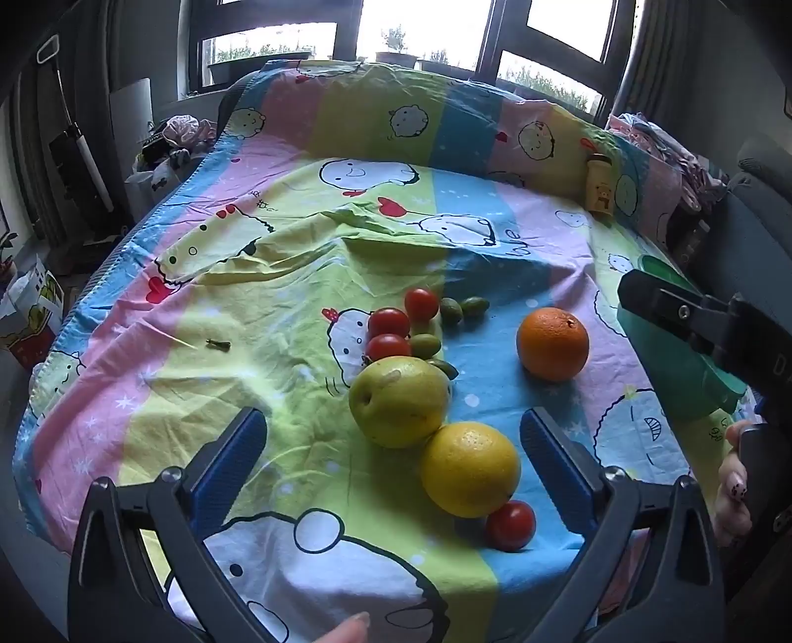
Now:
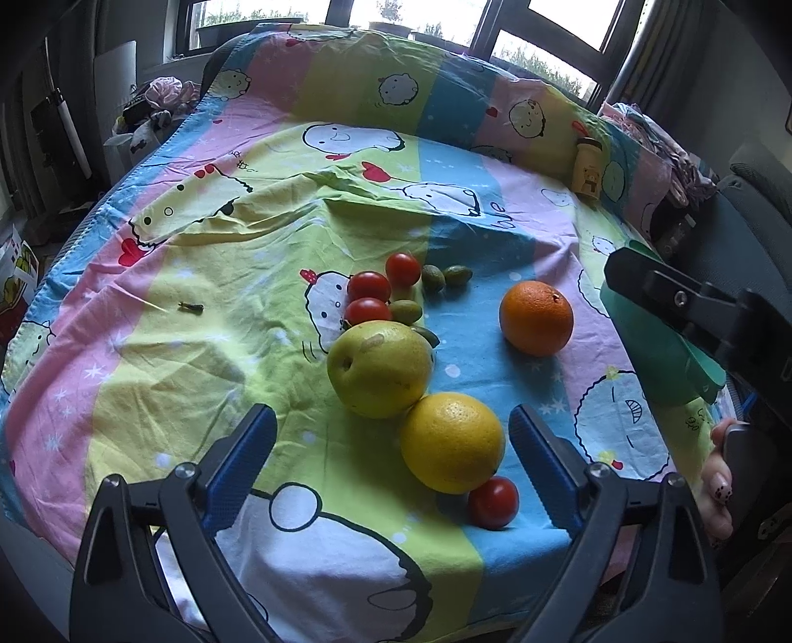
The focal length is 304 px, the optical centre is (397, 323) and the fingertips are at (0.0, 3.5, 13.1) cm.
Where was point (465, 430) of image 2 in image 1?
[480, 457]
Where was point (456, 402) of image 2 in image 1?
[471, 431]
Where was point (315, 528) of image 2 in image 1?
[337, 550]
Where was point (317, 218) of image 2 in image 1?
[336, 257]
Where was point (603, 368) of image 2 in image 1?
[621, 388]
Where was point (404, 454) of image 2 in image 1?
[424, 481]
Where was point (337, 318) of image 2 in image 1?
[359, 354]
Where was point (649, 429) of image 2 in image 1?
[669, 445]
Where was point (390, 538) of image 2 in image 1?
[408, 559]
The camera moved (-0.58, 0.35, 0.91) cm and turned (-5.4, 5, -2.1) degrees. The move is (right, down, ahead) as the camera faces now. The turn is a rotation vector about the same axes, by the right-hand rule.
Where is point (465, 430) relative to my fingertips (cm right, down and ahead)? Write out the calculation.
Same point in image 1: (480, 457)
Lens distortion: too large to triangulate
Depth ≈ 13.2 cm
Right of the camera ≈ 3.1 cm
Down from the camera ≈ 4.9 cm
Offset = (right, down, depth) - fingertips = (3.1, 4.9, 13.2) - (0.0, 3.5, 13.1) = (3.1, 1.4, 0.1) cm
Would the fingertips close on that exact spot? maybe
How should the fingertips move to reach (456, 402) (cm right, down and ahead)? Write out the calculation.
Same point in image 1: (471, 431)
Lens distortion: too large to triangulate
Depth ≈ 14.8 cm
Right of the camera ≈ 3.0 cm
Down from the camera ≈ 4.0 cm
Offset = (right, down, depth) - fingertips = (3.0, 4.0, 14.8) - (0.0, 3.5, 13.1) = (3.0, 0.5, 1.7) cm
Would the fingertips close on that exact spot? no
